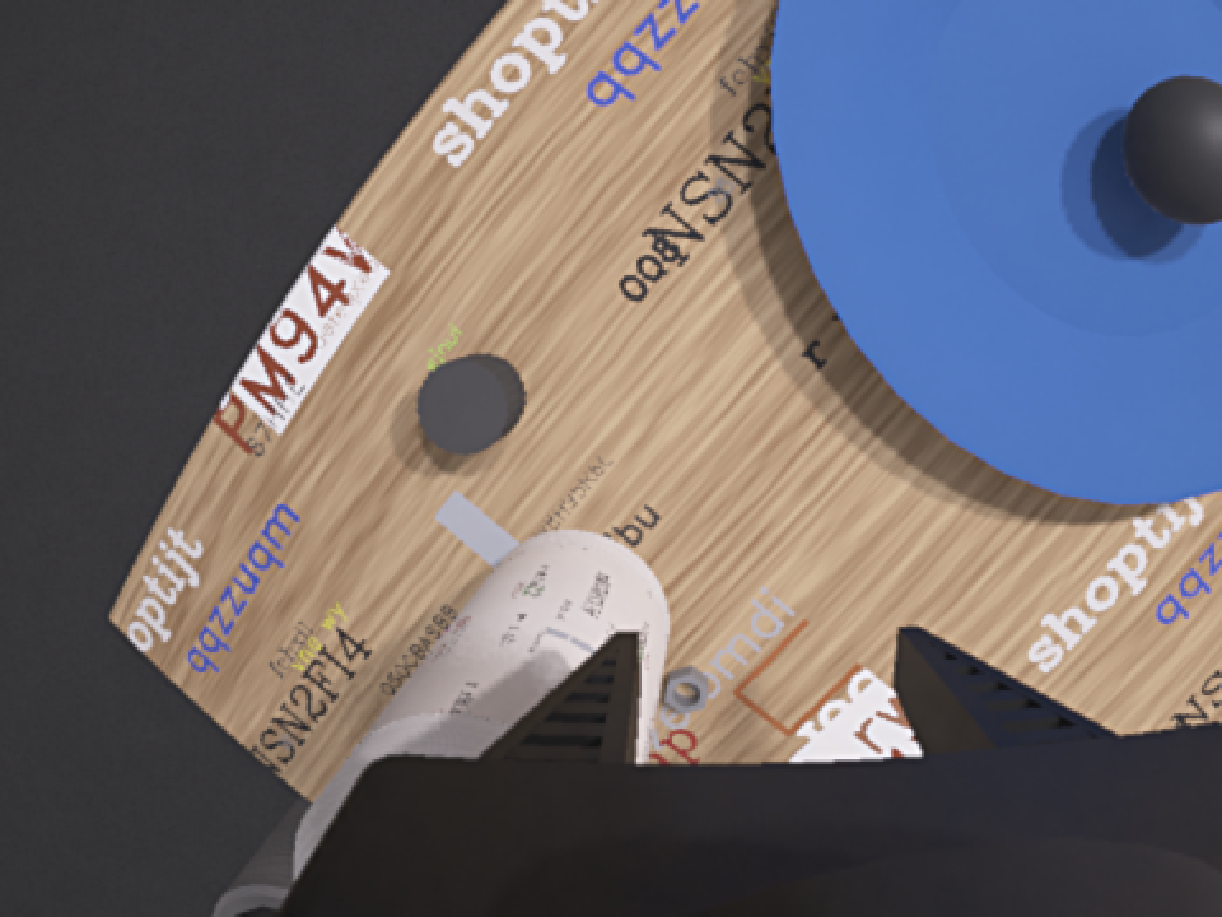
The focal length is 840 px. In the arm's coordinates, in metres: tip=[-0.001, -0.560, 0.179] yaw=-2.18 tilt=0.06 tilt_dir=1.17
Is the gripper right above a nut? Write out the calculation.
Nut: at (688, 701)
Going straight down, the gripper lands at: (752, 507)
Error right in the picture ≈ -0.018 m
Error up in the picture ≈ -0.064 m
Picture right, in the arm's axes = (cos(yaw), sin(yaw)) = (cos(-2.18), sin(-2.18)) = (-0.572, -0.820)
Picture up, in the arm's axes = (-sin(yaw), cos(yaw)) = (0.820, -0.572)
Move = error right × picture right + error up × picture up = -0.018 × (-0.572, -0.820) + (-0.064) × (0.820, -0.572) = (-0.042, 0.051) m
New position = tip + move = (-0.001, -0.560) + (-0.042, 0.051) = (-0.043, -0.509) m
Distance to move = √((-0.042)² + 0.051²) = 0.066 m
Lined up (within 0.02 m)? 0.066 ≥ 0.02, so no
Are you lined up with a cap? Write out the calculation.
Cap: at (472, 403)
Going straight down, the gripper lands at: (752, 507)
Error right in the picture ≈ -0.077 m
Error up in the picture ≈ 0.033 m
Picture right, in the arm's axes = (cos(yaw), sin(yaw)) = (cos(-2.18), sin(-2.18)) = (-0.572, -0.820)
Picture up, in the arm's axes = (-sin(yaw), cos(yaw)) = (0.820, -0.572)
Move = error right × picture right + error up × picture up = -0.077 × (-0.572, -0.820) + 0.033 × (0.820, -0.572) = (0.071, 0.044) m
New position = tip + move = (-0.001, -0.560) + (0.071, 0.044) = (0.070, -0.516) m
Distance to move = √(0.071² + 0.044²) = 0.084 m
Lined up (within 0.02 m)? 0.084 ≥ 0.02, so no
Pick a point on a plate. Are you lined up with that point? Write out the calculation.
Plate: at (1052, 248)
Going straight down, the gripper lands at: (752, 507)
Error right in the picture ≈ 0.087 m
Error up in the picture ≈ 0.079 m
Picture right, in the arm's axes = (cos(yaw), sin(yaw)) = (cos(-2.18), sin(-2.18)) = (-0.572, -0.820)
Picture up, in the arm's axes = (-sin(yaw), cos(yaw)) = (0.820, -0.572)
Move = error right × picture right + error up × picture up = 0.087 × (-0.572, -0.820) + 0.079 × (0.820, -0.572) = (0.015, -0.117) m
New position = tip + move = (-0.001, -0.560) + (0.015, -0.117) = (0.014, -0.677) m
Distance to move = √(0.015² + (-0.117)²) = 0.118 m
Lined up (within 0.02 m)? 0.118 ≥ 0.02, so no
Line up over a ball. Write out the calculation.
Ball: at (1192, 149)
Going straight down, the gripper lands at: (752, 507)
Error right in the picture ≈ 0.112 m
Error up in the picture ≈ 0.106 m
Picture right, in the arm's axes = (cos(yaw), sin(yaw)) = (cos(-2.18), sin(-2.18)) = (-0.572, -0.820)
Picture up, in the arm's axes = (-sin(yaw), cos(yaw)) = (0.820, -0.572)
Move = error right × picture right + error up × picture up = 0.112 × (-0.572, -0.820) + 0.106 × (0.820, -0.572) = (0.023, -0.152) m
New position = tip + move = (-0.001, -0.560) + (0.023, -0.152) = (0.022, -0.712) m
Distance to move = √(0.023² + (-0.152)²) = 0.154 m
Lined up to begin with (within 0.02 m)? 0.154 ≥ 0.02, so no
